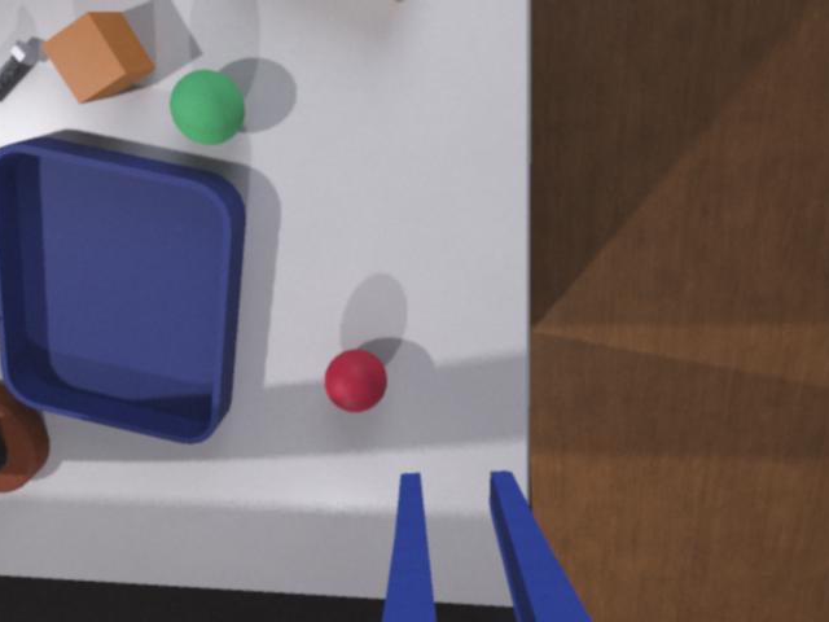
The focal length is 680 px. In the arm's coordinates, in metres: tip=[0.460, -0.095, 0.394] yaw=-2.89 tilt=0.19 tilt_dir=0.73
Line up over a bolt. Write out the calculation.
Bolt: pixel (8, 71)
Where the gripper would land: (494, 142)
Gap right in the picture ≈ -0.281 m
Gap up in the picture ≈ 0.036 m
Picture right, in the arm's axes = (cos(yaw), sin(yaw)) = (cos(-2.89), sin(-2.89)) = (-0.969, -0.249)
Picture up, in the arm's axes = (-sin(yaw), cos(yaw)) = (0.249, -0.969)
Move = gap right · picture right + gap up · picture up = -0.281 · (-0.969, -0.249) + 0.036 · (0.249, -0.969) = (0.281, 0.035) m
Target = tip + move = (0.460, -0.095) + (0.281, 0.035) = (0.741, -0.060) m
Length of the move = √(0.281² + 0.035²) = 0.283 m
Lined up before the move (within 0.02 m)? 0.283 ≥ 0.02, so no
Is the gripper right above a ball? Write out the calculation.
Ball: pixel (207, 106)
Where the gripper would land: (494, 142)
Gap right in the picture ≈ -0.150 m
Gap up in the picture ≈ 0.021 m
Picture right, in the arm's axes = (cos(yaw), sin(yaw)) = (cos(-2.89), sin(-2.89)) = (-0.969, -0.249)
Picture up, in the arm's axes = (-sin(yaw), cos(yaw)) = (0.249, -0.969)
Move = gap right · picture right + gap up · picture up = -0.150 · (-0.969, -0.249) + 0.021 · (0.249, -0.969) = (0.151, 0.017) m
Target = tip + move = (0.460, -0.095) + (0.151, 0.017) = (0.611, -0.078) m
Length of the move = √(0.151² + 0.017²) = 0.152 m
Lined up (within 0.02 m)? 0.152 ≥ 0.02, so no
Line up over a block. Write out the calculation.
Block: pixel (97, 56)
Where the gripper would land: (494, 142)
Gap right in the picture ≈ -0.209 m
Gap up in the picture ≈ 0.046 m
Picture right, in the arm's axes = (cos(yaw), sin(yaw)) = (cos(-2.89), sin(-2.89)) = (-0.969, -0.249)
Picture up, in the arm's axes = (-sin(yaw), cos(yaw)) = (0.249, -0.969)
Move = gap right · picture right + gap up · picture up = -0.209 · (-0.969, -0.249) + 0.046 · (0.249, -0.969) = (0.214, 0.007) m
Target = tip + move = (0.460, -0.095) + (0.214, 0.007) = (0.674, -0.088) m
Length of the move = √(0.214² + 0.007²) = 0.214 m
Lined up before the move (within 0.02 m)? 0.214 ≥ 0.02, so no
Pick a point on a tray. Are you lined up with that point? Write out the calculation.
Tray: pixel (115, 285)
Where the gripper would land: (494, 142)
Gap right in the picture ≈ -0.242 m
Gap up in the picture ≈ -0.097 m
Picture right, in the arm's axes = (cos(yaw), sin(yaw)) = (cos(-2.89), sin(-2.89)) = (-0.969, -0.249)
Picture up, in the arm's axes = (-sin(yaw), cos(yaw)) = (0.249, -0.969)
Move = gap right · picture right + gap up · picture up = -0.242 · (-0.969, -0.249) + (-0.097) · (0.249, -0.969) = (0.210, 0.154) m
Target = tip + move = (0.460, -0.095) + (0.210, 0.154) = (0.670, 0.059) m
Length of the move = √(0.210² + 0.154²) = 0.260 m
Lined up (within 0.02 m)? 0.260 ≥ 0.02, so no
